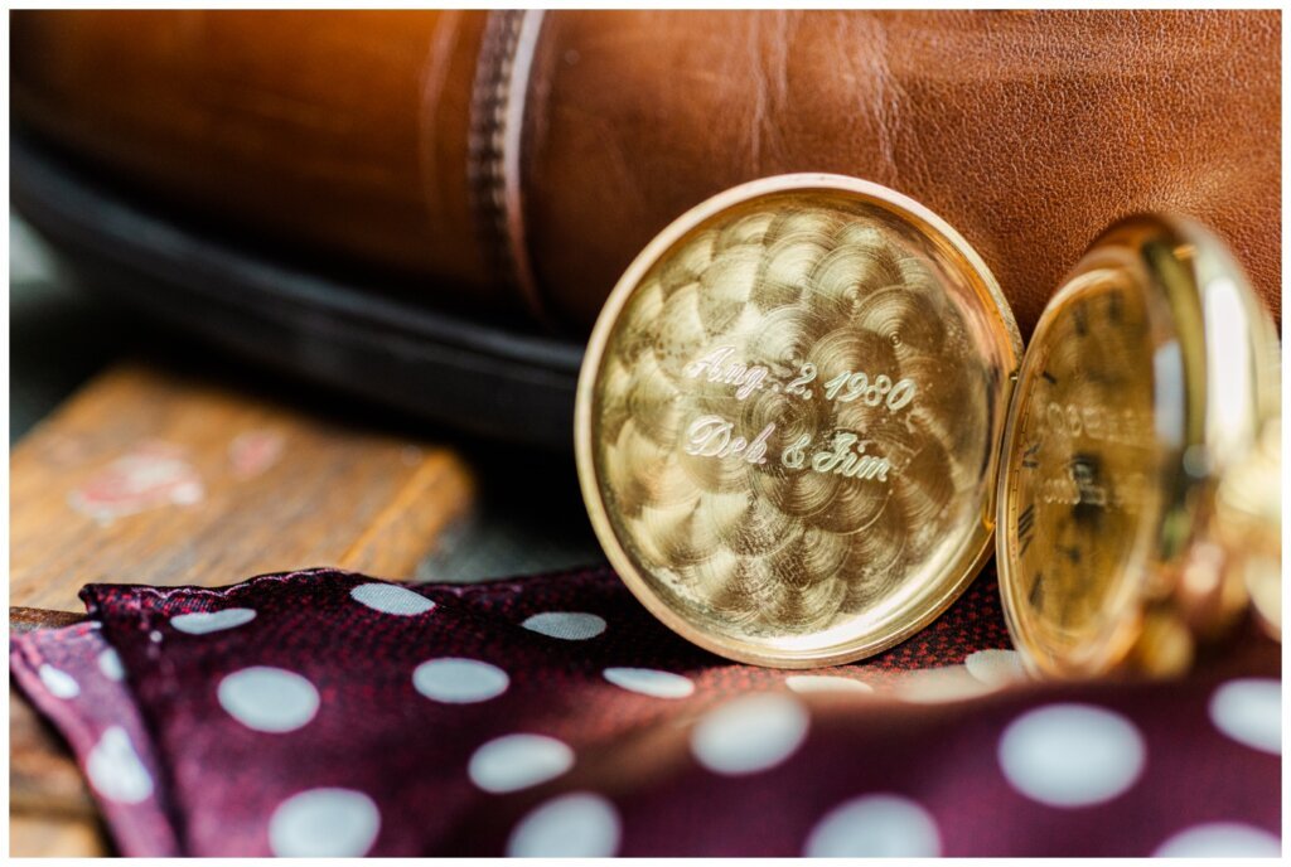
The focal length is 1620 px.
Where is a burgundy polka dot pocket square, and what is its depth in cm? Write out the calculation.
Location: (625, 732)
Endpoints: (29, 696), (1276, 768)
Size in pixels = √((1276 - 29)² + (768 - 696)²) = 1249 px
Actual size ≈ 11.5 cm
Depth = focal length × actual size / size in pixels = 1620 × 11.5 / 1249 = 14.9 cm
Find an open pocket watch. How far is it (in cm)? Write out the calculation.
Location: (900, 417)
Endpoints: (580, 417), (1251, 442)
Size in pixels = √((1251 - 580)² + (442 - 417)²) = 671 px
Actual size ≈ 7.1 cm
Depth = focal length × actual size / size in pixels = 1620 × 7.1 / 671 = 17.1 cm
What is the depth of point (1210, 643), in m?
0.14
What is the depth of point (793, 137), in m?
0.19
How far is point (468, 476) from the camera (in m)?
0.25
